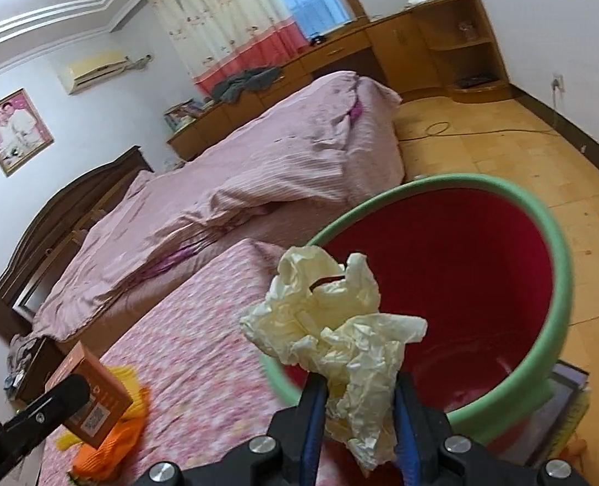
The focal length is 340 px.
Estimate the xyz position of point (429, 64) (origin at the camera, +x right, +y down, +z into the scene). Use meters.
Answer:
(0.965, -1.501, 2.325)

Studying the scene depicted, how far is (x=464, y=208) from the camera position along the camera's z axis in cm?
28.7

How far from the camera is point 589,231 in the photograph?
76.7cm

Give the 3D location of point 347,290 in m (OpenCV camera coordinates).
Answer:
(0.018, 0.017, 0.122)

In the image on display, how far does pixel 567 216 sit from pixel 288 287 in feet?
3.811

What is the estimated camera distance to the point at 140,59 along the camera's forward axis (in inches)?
126.57

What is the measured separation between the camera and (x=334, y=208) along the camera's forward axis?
0.760 metres

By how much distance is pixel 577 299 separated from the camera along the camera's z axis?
2.116ft

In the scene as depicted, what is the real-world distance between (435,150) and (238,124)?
213.7 centimetres

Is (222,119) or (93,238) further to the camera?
(222,119)

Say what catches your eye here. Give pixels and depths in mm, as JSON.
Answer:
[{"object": "crumpled plastic wad", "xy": [339, 338], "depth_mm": 108}]

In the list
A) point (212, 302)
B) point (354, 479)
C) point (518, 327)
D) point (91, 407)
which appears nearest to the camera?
point (91, 407)

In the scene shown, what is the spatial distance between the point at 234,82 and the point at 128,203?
158.4 centimetres

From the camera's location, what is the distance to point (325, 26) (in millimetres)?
2952

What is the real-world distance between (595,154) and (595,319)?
798 millimetres

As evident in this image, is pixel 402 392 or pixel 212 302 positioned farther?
pixel 212 302

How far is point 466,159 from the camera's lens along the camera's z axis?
1.475m

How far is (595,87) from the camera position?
759 mm
